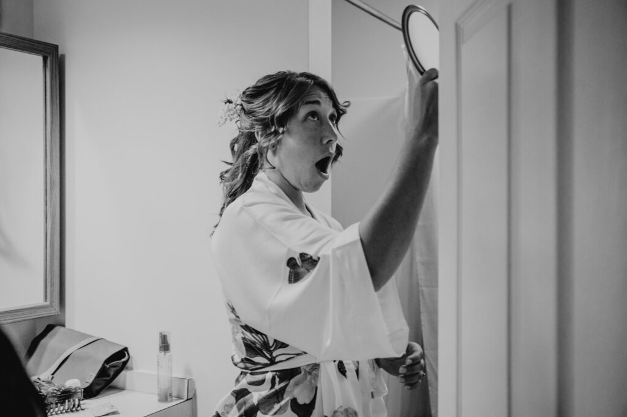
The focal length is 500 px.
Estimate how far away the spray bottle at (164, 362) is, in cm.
154.7
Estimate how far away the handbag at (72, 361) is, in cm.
164.8
